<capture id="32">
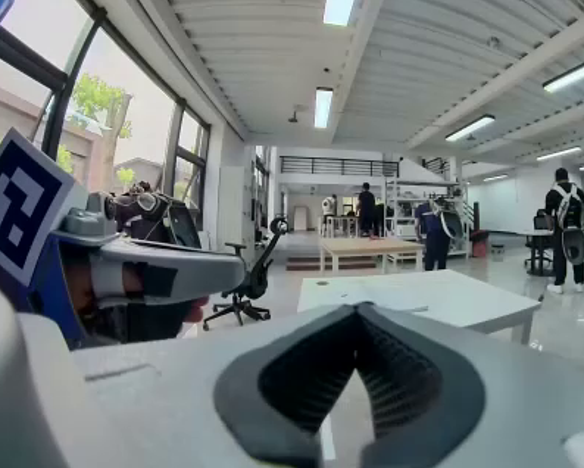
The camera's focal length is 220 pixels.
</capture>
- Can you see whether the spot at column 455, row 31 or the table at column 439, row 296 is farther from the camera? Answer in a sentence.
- As for the spot at column 455, row 31 and the table at column 439, row 296, the farther away is the spot at column 455, row 31.
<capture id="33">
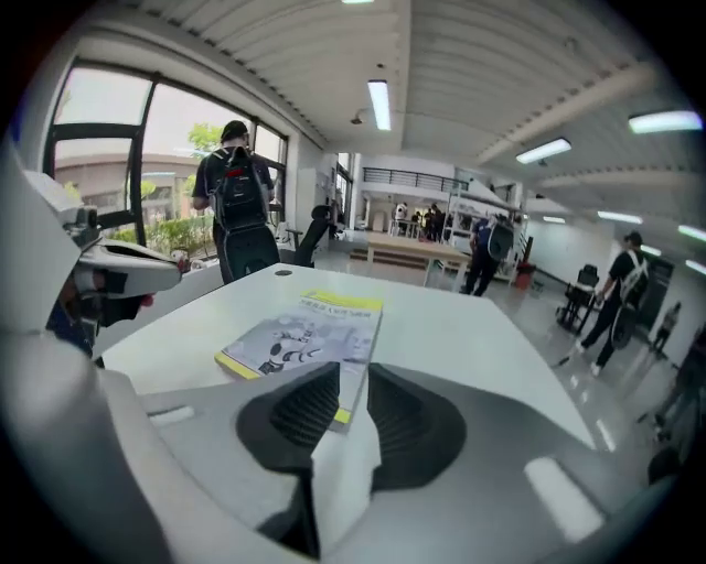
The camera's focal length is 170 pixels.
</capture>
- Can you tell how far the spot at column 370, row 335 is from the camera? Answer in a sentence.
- Measured from the camera, the spot at column 370, row 335 is 0.26 metres away.
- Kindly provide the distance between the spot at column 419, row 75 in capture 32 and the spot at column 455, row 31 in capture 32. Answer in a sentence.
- A straight line from the spot at column 419, row 75 in capture 32 to the spot at column 455, row 31 in capture 32 would be 0.85 metres long.
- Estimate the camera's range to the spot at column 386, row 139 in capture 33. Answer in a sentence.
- The camera is separated from the spot at column 386, row 139 in capture 33 by 3.05 metres.
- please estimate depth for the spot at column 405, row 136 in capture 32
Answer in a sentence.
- The z-distance from the camera to the spot at column 405, row 136 in capture 32 is 4.07 metres.
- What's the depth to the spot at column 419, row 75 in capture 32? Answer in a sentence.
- Looking through the camera, the spot at column 419, row 75 in capture 32 is about 2.01 metres away.
